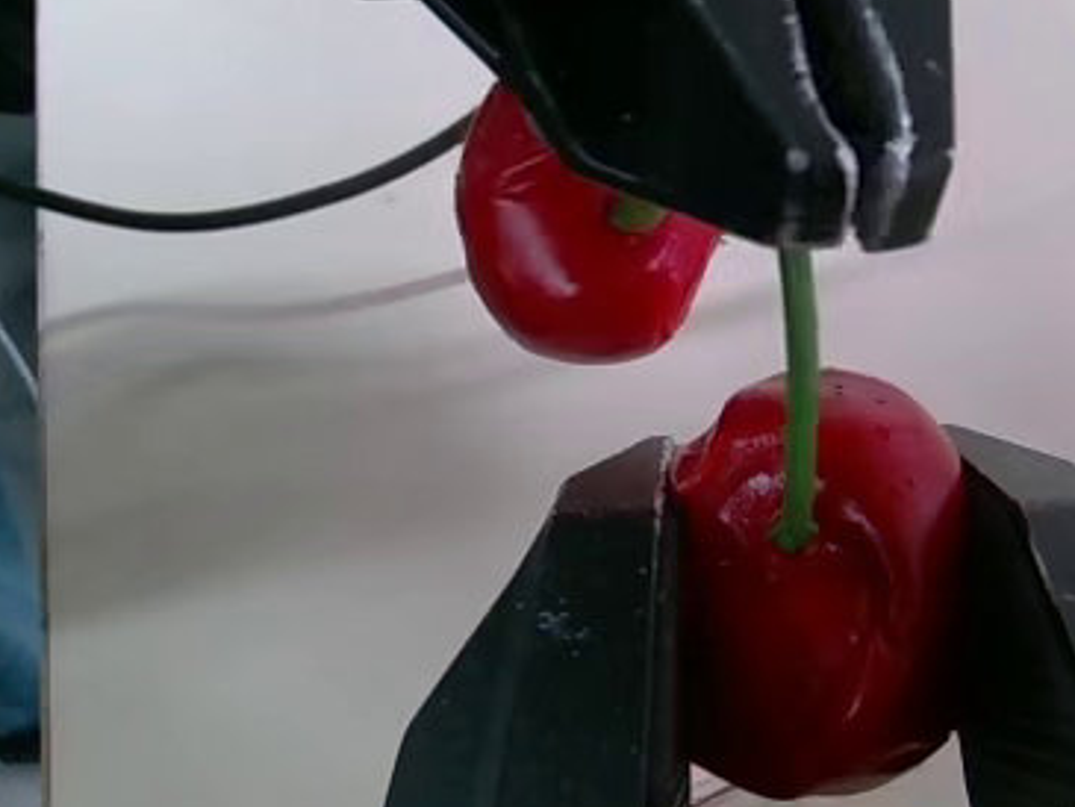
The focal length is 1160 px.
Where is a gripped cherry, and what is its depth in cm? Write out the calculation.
Pixel: (814, 611)
Opposite edges: (680, 530), (963, 515)
Size in pixels = sqrt((963 - 680)^2 + (530 - 515)^2) = 283 px
Actual size ≈ 1.9 cm
Distance = focal length * actual size / size in pixels = 1160 * 1.9 / 283 = 7.8 cm
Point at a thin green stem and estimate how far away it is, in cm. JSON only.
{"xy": [796, 378], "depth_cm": 7.7}
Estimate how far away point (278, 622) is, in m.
0.262
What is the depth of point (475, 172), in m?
0.100
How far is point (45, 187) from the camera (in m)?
0.351
